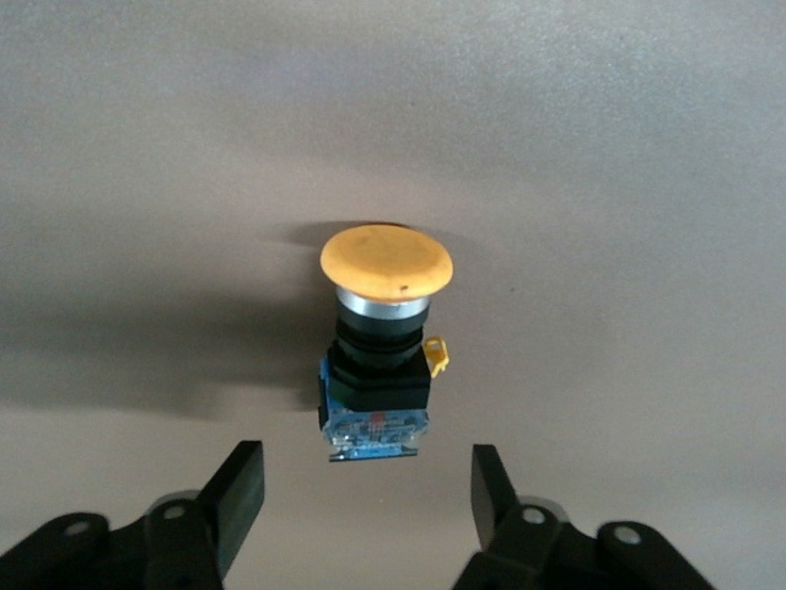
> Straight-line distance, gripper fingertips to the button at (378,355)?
Around 0.051 meters, I'd say.
